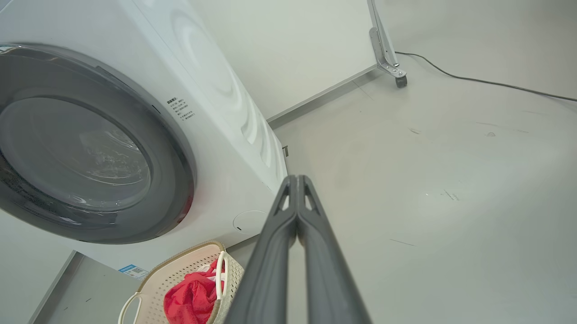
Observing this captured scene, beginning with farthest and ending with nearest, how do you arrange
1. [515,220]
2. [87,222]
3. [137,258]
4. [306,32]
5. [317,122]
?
[317,122]
[306,32]
[137,258]
[87,222]
[515,220]

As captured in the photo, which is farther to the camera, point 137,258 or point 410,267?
point 137,258

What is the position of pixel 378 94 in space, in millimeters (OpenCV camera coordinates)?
(416, -388, 990)

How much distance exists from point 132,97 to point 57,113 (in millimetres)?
187

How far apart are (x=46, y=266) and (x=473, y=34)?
2.375 meters

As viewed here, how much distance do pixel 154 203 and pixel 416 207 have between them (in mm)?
662

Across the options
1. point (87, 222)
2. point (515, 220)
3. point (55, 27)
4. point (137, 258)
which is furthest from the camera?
point (137, 258)

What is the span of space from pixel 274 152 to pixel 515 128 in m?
0.722

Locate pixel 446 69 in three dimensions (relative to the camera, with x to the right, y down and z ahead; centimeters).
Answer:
(66.0, -45.9, 87.8)

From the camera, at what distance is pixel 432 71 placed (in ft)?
3.000

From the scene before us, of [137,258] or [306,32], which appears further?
[306,32]

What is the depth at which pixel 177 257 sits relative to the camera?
0.623 metres

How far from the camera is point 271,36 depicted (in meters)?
0.906

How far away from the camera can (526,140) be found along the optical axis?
1.735 ft

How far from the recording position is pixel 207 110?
1.462 ft

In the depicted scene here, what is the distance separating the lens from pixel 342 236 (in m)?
0.600

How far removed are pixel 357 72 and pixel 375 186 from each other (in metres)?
0.649

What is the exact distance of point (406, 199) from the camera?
0.585 metres

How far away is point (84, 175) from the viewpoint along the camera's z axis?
0.546 metres

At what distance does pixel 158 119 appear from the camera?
0.407 metres

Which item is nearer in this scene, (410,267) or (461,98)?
(410,267)

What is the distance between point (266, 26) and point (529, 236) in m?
1.046

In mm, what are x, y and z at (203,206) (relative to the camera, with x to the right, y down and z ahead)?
(-226, 73, 592)
